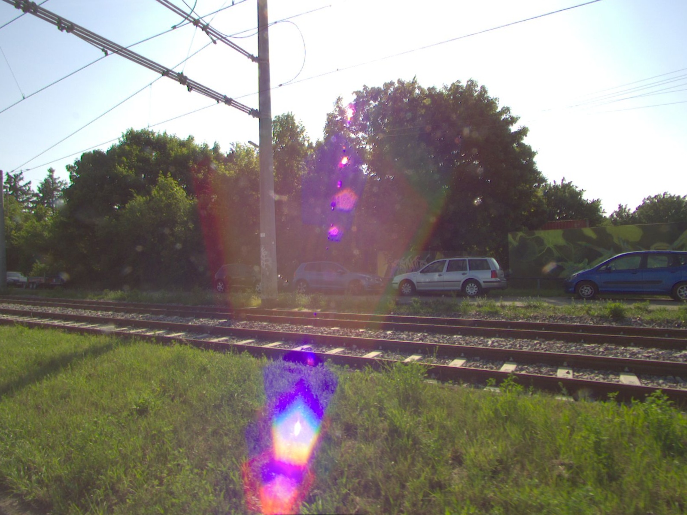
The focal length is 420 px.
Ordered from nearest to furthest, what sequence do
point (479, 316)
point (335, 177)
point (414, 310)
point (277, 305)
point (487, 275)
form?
point (479, 316), point (414, 310), point (277, 305), point (487, 275), point (335, 177)

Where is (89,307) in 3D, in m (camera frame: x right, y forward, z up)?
(-8.79, 14.10, -1.68)

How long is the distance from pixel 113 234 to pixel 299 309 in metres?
20.3

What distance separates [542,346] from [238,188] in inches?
740

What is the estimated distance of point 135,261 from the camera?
28.4 metres

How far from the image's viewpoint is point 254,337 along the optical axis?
7.87m

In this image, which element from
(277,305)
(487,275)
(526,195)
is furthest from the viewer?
(526,195)

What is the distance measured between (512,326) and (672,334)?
102 inches

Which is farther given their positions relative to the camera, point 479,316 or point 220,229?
point 220,229

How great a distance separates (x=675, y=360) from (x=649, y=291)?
30.0 ft

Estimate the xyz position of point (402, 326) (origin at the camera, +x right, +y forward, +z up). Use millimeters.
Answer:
(1161, 8458, -1330)

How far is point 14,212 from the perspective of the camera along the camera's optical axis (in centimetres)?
5079

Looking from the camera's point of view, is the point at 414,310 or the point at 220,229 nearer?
the point at 414,310

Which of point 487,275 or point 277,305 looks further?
point 487,275

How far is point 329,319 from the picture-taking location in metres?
10.8

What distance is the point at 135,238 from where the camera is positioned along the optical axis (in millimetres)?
26996

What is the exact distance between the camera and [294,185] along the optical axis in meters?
22.8

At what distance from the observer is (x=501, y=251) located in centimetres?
4219

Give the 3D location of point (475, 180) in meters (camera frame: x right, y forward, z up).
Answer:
(9.03, 29.58, 5.07)

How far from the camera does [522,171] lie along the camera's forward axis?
3128 cm

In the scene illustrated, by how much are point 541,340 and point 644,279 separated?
849cm

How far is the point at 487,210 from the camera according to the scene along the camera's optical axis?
101 feet

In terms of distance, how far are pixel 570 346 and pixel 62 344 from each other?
24.1 feet
